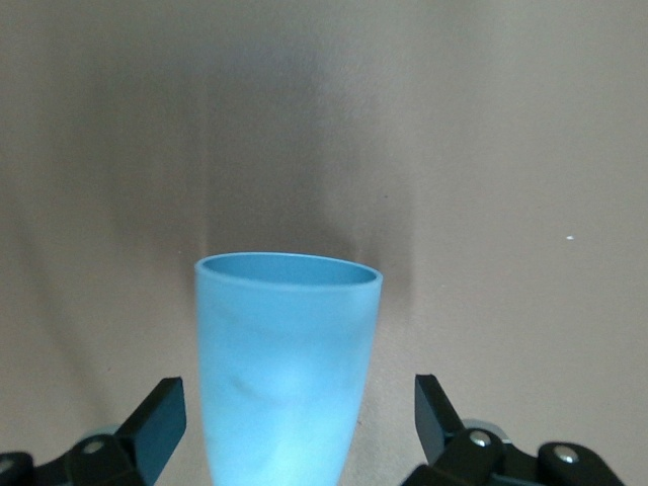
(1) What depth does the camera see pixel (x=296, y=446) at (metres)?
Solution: 0.153
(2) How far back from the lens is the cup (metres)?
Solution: 0.148
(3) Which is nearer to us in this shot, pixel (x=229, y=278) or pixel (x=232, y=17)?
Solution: pixel (x=229, y=278)
